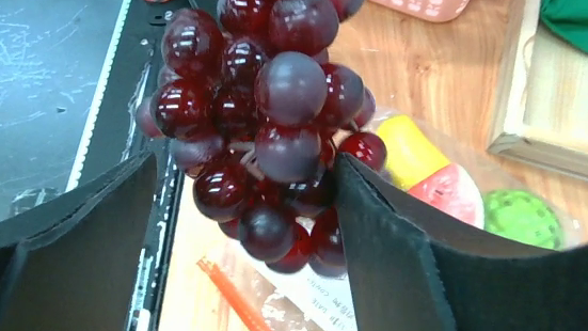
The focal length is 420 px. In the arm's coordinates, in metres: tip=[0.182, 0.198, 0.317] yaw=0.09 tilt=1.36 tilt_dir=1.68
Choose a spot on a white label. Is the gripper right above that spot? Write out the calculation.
White label: at (322, 298)
Where the gripper would land: (243, 164)
Error right in the picture ≈ 0.034 m
Error up in the picture ≈ -0.031 m
Picture right, in the arm's axes = (cos(yaw), sin(yaw)) = (cos(0.09), sin(0.09)) = (0.996, 0.090)
Picture up, in the arm's axes = (-sin(yaw), cos(yaw)) = (-0.090, 0.996)
Move = error right × picture right + error up × picture up = 0.034 × (0.996, 0.090) + (-0.031) × (-0.090, 0.996) = (0.037, -0.028) m
New position = tip + move = (0.182, 0.198) + (0.037, -0.028) = (0.219, 0.170) m
Length of the move = √(0.037² + (-0.028)²) = 0.046 m
Lined up (within 0.02 m)? 0.046 ≥ 0.02, so no
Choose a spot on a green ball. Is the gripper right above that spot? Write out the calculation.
Green ball: at (519, 216)
Where the gripper would land: (243, 164)
Error right in the picture ≈ 0.205 m
Error up in the picture ≈ 0.032 m, ignoring height (the point only appears below the landing spot because of the viewpoint)
Picture right, in the arm's axes = (cos(yaw), sin(yaw)) = (cos(0.09), sin(0.09)) = (0.996, 0.090)
Picture up, in the arm's axes = (-sin(yaw), cos(yaw)) = (-0.090, 0.996)
Move = error right × picture right + error up × picture up = 0.205 × (0.996, 0.090) + 0.032 × (-0.090, 0.996) = (0.201, 0.050) m
New position = tip + move = (0.182, 0.198) + (0.201, 0.050) = (0.383, 0.248) m
Length of the move = √(0.201² + 0.050²) = 0.207 m
Lined up (within 0.02 m)? 0.207 ≥ 0.02, so no
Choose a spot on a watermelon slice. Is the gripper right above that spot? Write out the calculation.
Watermelon slice: at (450, 191)
Where the gripper would land: (243, 164)
Error right in the picture ≈ 0.150 m
Error up in the picture ≈ 0.054 m, ignoring height (the point only appears below the landing spot because of the viewpoint)
Picture right, in the arm's axes = (cos(yaw), sin(yaw)) = (cos(0.09), sin(0.09)) = (0.996, 0.090)
Picture up, in the arm's axes = (-sin(yaw), cos(yaw)) = (-0.090, 0.996)
Move = error right × picture right + error up × picture up = 0.150 × (0.996, 0.090) + 0.054 × (-0.090, 0.996) = (0.145, 0.067) m
New position = tip + move = (0.182, 0.198) + (0.145, 0.067) = (0.327, 0.265) m
Length of the move = √(0.145² + 0.067²) = 0.160 m
Lined up (within 0.02 m)? 0.160 ≥ 0.02, so no
